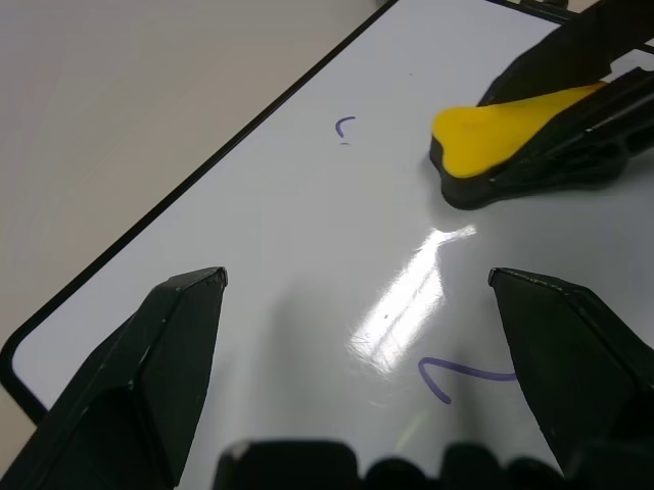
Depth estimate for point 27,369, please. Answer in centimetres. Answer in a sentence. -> Point 27,369 appears at a camera distance of 12.3 cm.
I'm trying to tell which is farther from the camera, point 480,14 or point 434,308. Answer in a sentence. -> Of point 480,14 and point 434,308, the camera is farther from point 480,14.
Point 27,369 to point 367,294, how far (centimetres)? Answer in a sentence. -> Point 367,294 lies at a distance from point 27,369 of about 11.0 cm.
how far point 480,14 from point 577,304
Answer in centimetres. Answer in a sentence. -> Point 480,14 and point 577,304 are 20.1 cm apart.
